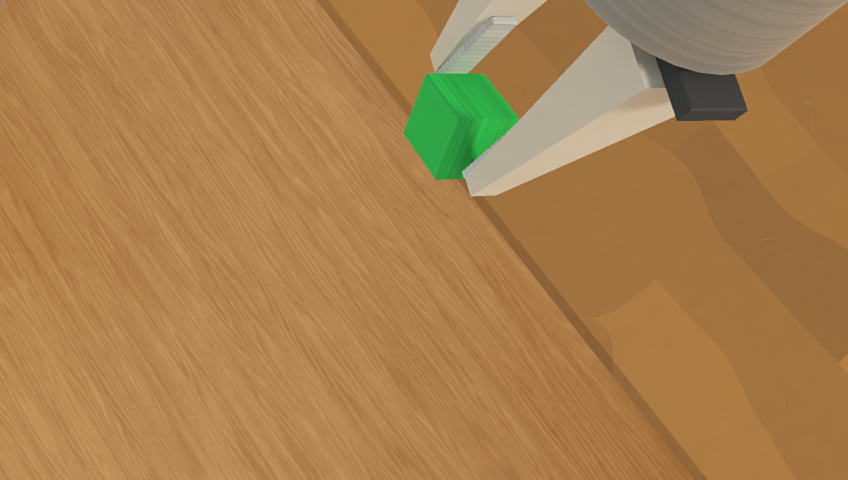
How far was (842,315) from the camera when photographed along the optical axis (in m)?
0.690

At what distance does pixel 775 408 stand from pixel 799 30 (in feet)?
1.229

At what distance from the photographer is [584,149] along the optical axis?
0.397m

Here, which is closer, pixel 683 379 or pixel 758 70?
pixel 683 379

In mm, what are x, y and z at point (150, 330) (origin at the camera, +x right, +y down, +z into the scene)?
(-295, 98, 1601)

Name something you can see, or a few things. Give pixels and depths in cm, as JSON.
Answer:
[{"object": "cube", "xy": [456, 121], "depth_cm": 42.2}]

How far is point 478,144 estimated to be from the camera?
432 mm

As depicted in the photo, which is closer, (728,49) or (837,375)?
(728,49)

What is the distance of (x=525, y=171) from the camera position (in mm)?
410

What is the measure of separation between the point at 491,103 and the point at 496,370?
109.8 cm

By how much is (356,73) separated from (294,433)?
41.2cm

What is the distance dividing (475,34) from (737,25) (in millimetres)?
112

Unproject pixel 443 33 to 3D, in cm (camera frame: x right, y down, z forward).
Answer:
(0.6, -6.0, 43.5)

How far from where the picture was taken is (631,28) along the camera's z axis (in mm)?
333

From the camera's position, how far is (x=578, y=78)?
0.372 meters

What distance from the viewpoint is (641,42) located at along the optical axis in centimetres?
33.6

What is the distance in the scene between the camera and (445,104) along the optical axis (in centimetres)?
42.6

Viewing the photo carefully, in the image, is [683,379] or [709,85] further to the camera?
[683,379]
